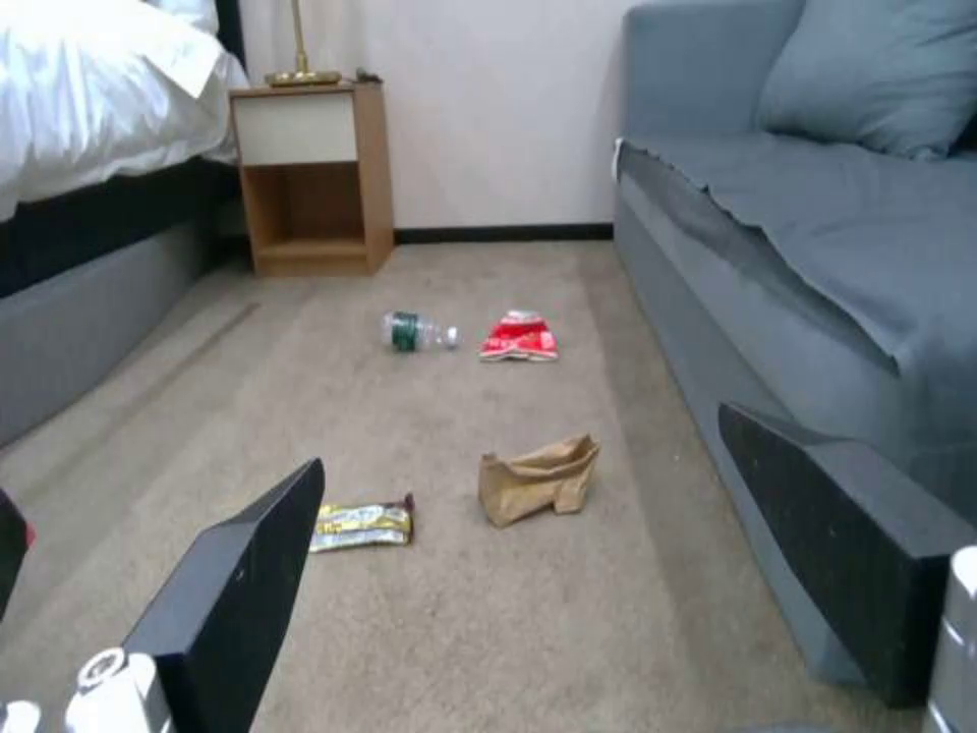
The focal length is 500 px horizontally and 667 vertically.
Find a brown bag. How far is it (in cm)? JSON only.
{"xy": [517, 487], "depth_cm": 69.0}
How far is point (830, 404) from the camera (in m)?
0.424
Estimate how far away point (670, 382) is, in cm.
98.4
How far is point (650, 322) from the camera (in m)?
1.169
